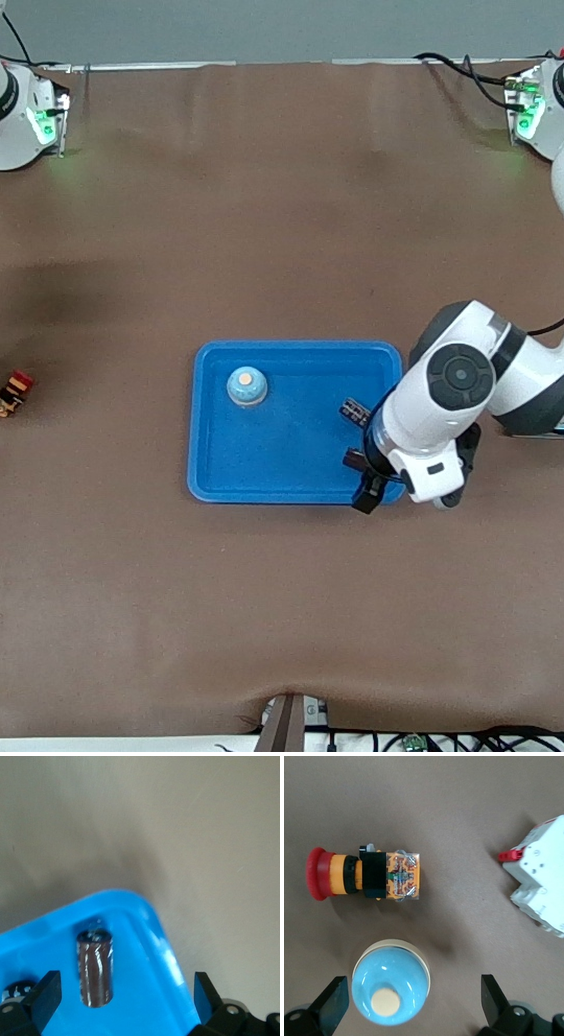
Would you say the red push button @ (360,874) sits under 9cm away from the camera? (yes/no)

no

Would you say the spot at pixel (418,806) sits under 30cm away from the camera? (yes/no)

yes

Would you say the white circuit breaker @ (563,887) sits under 6cm away from the camera? (yes/no)

no

